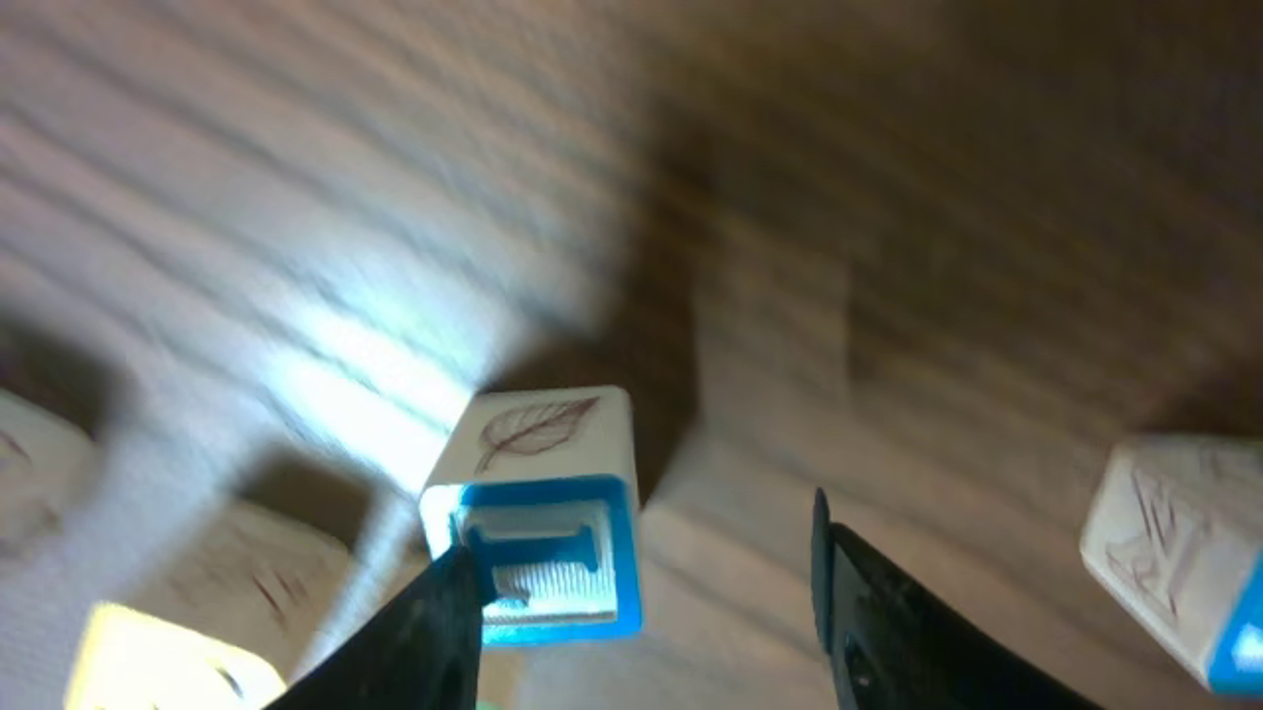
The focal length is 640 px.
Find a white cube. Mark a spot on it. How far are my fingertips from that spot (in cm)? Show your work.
Where the fingertips would meet: at (623, 587), depth ≈ 9.5 cm
White cube: at (1173, 533), depth ≈ 10.9 cm
Ahead = object depth - fingertip depth = 10.9 - 9.5 = 1.4 cm
Right of the fingertips ≈ 9.4 cm
Down from the fingertips ≈ -0.4 cm
Straight-line distance = sqrt(ahead^2 + right^2 + down^2) = sqrt(1.4^2 + 9.4^2 + (-0.4)^2) = 9.5 cm
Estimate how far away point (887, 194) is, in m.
0.105
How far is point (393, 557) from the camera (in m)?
0.132
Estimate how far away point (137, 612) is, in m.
0.100
